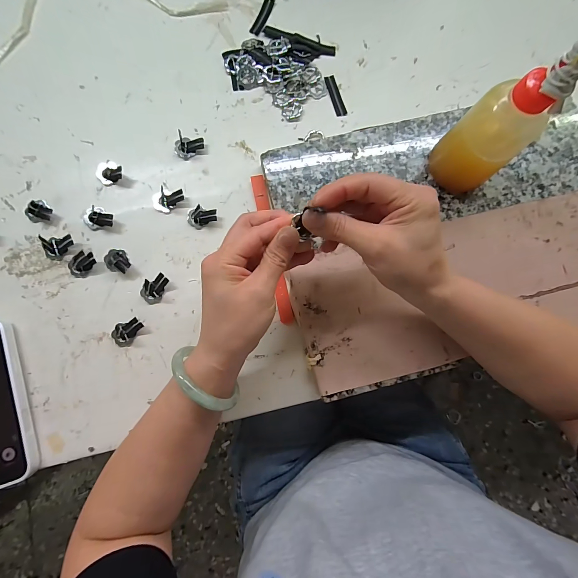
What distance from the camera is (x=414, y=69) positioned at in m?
0.375

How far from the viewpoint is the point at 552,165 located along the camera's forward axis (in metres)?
0.332

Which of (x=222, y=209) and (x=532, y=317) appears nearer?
(x=532, y=317)

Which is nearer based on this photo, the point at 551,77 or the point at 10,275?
the point at 551,77

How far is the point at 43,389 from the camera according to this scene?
0.309m

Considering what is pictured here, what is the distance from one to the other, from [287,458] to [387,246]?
31.6 cm

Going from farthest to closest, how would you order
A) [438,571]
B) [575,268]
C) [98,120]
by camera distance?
[98,120]
[575,268]
[438,571]

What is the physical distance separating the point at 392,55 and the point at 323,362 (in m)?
0.397

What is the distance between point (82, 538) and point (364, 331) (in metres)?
0.300

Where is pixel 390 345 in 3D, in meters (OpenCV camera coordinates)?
(0.105, 0.059, 0.301)

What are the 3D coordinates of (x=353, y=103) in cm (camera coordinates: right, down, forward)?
(8.1, -23.3, 36.5)

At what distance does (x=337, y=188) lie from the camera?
20.9 cm

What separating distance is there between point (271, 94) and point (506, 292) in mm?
359

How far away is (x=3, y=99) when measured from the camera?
1.165ft

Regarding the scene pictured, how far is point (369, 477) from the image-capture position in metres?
0.308

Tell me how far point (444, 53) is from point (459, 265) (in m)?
0.289

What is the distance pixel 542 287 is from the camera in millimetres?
314

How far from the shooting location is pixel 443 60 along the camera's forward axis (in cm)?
37.7

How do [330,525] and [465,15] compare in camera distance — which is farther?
[465,15]

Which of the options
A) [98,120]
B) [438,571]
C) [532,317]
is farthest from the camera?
[98,120]

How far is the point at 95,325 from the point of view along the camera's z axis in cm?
32.1

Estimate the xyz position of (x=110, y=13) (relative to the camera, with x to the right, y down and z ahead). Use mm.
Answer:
(-228, -352, 372)

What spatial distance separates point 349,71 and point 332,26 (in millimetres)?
68
